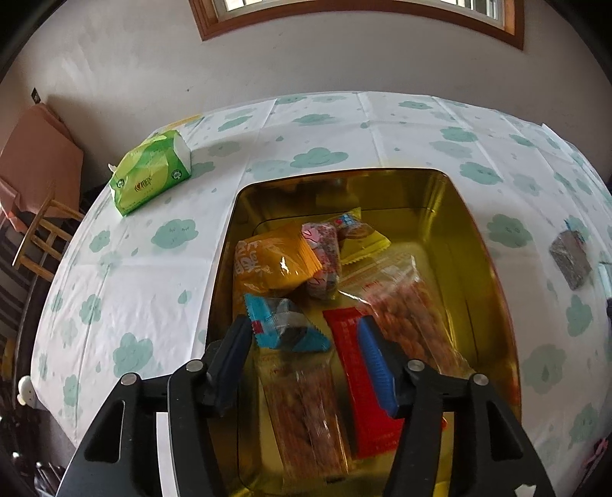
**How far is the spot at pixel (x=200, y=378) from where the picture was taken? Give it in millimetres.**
Approx. 70 mm

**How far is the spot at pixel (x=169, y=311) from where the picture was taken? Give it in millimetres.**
Approx. 191 mm

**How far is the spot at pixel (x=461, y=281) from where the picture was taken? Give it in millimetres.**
Approx. 157 mm

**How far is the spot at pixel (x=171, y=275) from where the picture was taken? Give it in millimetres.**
Approx. 212 mm

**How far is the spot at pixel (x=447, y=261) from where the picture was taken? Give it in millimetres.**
Approx. 172 mm

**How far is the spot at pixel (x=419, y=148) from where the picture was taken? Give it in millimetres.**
Approx. 258 mm

